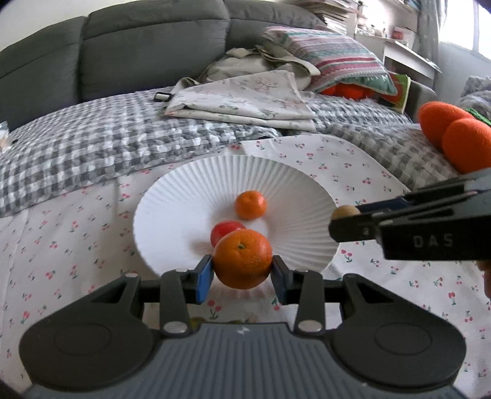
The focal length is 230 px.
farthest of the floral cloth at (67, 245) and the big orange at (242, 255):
the floral cloth
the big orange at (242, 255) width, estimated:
3.5 centimeters
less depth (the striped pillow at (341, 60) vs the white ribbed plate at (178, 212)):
the white ribbed plate
